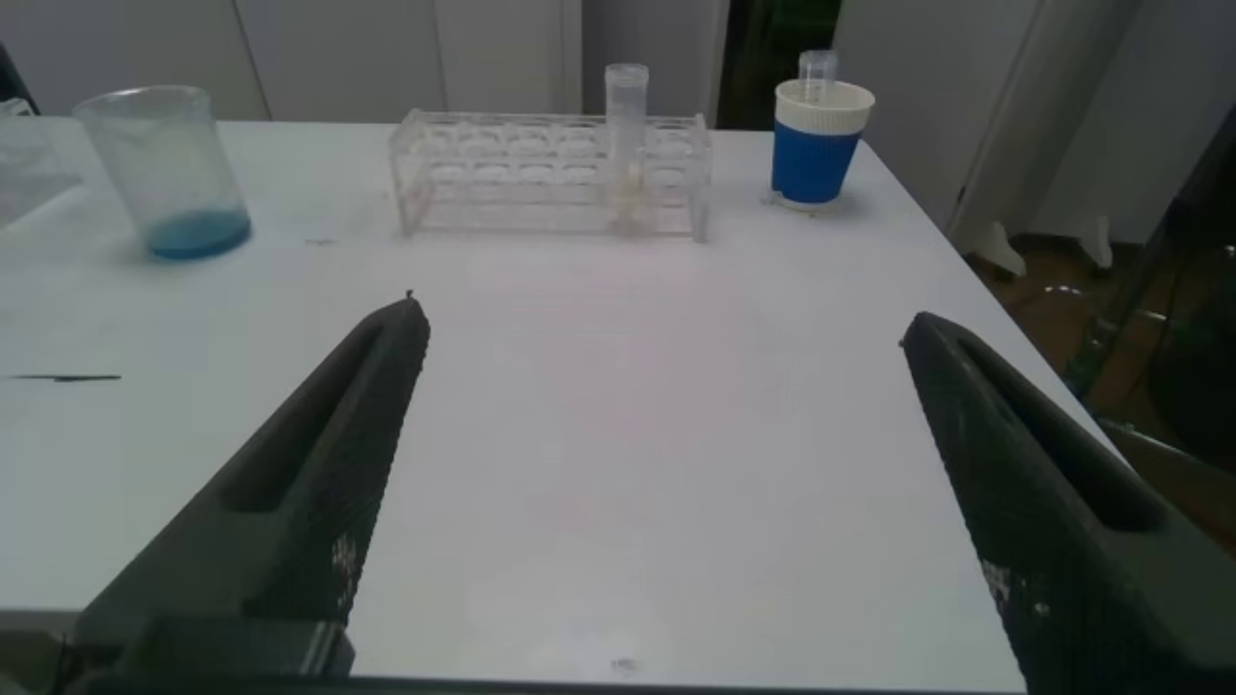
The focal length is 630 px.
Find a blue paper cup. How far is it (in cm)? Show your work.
Position in the image: (817, 134)
Edges: (776, 143), (855, 147)
Size in the image = √((855 - 776)² + (147 - 143)²) = 79 px
Actual size ≈ 6.3 cm
Distance from the camera = focal length · actual size / size in the image = 630 · 6.3 / 79 = 50.2 cm
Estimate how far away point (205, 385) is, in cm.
35.8
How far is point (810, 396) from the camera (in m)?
0.359
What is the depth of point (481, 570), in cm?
27.2
